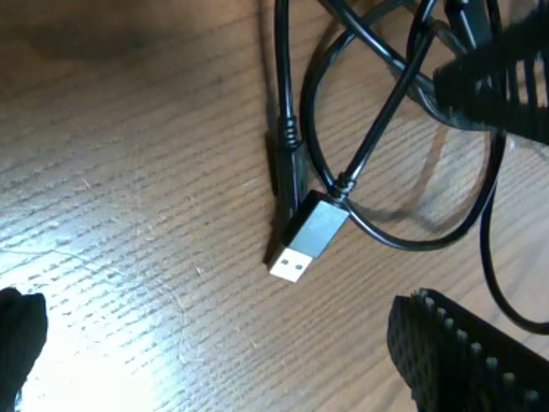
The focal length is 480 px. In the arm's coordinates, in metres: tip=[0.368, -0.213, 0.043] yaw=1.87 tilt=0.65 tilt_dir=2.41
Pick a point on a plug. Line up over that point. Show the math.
Plug: at (321, 218)
Going straight down, the gripper lands at: (119, 242)
Offset right in the picture ≈ 0.068 m
Offset up in the picture ≈ 0.000 m
Picture right, in the arm's axes = (cos(yaw), sin(yaw)) = (cos(1.87), sin(1.87)) = (-0.295, 0.956)
Picture up, in the arm's axes = (-sin(yaw), cos(yaw)) = (-0.956, -0.295)
Move = offset right × picture right + offset up × picture up = 0.068 × (-0.295, 0.956) + 0.000 × (-0.956, -0.295) = (-0.020, 0.065) m
Goal = tip + move = (0.368, -0.213) + (-0.020, 0.065) = (0.348, -0.148) m
Distance to move = √((-0.020)² + 0.065²) = 0.068 m
Lined up before moving (within 0.02 m)? 0.068 ≥ 0.02, so no
